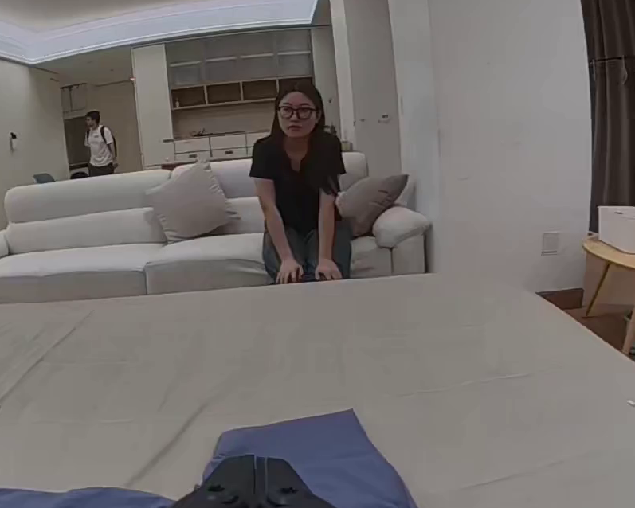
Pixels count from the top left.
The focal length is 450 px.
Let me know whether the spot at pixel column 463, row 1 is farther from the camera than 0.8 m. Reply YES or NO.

YES

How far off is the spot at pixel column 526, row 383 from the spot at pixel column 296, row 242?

1.38 m

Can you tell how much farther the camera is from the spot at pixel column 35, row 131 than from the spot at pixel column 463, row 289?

4.32 m

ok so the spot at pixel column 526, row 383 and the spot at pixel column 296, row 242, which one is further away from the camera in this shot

The spot at pixel column 296, row 242

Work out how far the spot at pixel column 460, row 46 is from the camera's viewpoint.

1.75 m

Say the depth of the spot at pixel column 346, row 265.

2.00 m

